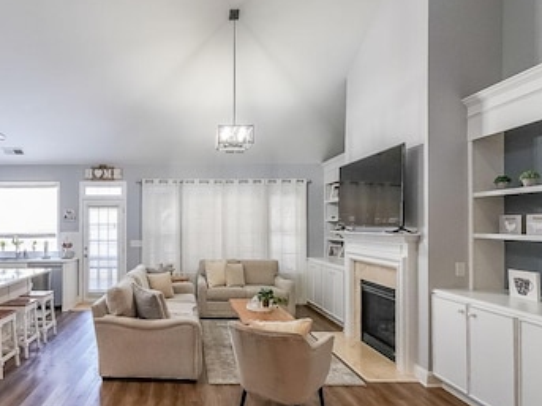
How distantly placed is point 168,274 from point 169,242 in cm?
113

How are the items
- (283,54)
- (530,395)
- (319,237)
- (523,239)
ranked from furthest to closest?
(319,237) → (283,54) → (523,239) → (530,395)

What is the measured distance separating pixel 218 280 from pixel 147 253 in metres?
1.57

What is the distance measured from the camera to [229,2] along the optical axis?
15.5 feet

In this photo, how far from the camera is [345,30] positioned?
5.41 metres

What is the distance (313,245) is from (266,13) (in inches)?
170

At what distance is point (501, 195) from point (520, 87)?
0.90m

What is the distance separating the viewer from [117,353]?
3457 millimetres

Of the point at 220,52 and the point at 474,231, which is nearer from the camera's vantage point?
the point at 474,231

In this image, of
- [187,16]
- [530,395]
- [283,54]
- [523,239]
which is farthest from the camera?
[283,54]

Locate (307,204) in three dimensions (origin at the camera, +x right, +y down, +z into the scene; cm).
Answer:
(58, 6, 788)

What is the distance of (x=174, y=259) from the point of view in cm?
723

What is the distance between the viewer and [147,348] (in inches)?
138

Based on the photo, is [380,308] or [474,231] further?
[380,308]

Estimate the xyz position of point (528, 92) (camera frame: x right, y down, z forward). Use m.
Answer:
(1.90, -0.83, 3.70)

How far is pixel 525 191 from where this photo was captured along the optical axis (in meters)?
3.72

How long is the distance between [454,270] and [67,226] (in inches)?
247

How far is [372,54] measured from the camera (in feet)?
17.5

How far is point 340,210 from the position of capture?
5.59 metres

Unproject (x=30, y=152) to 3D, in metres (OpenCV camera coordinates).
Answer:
(-4.49, -0.96, 6.59)

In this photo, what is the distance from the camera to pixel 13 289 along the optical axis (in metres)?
4.39

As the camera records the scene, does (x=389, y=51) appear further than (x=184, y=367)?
Yes

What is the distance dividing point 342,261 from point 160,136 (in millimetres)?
3741
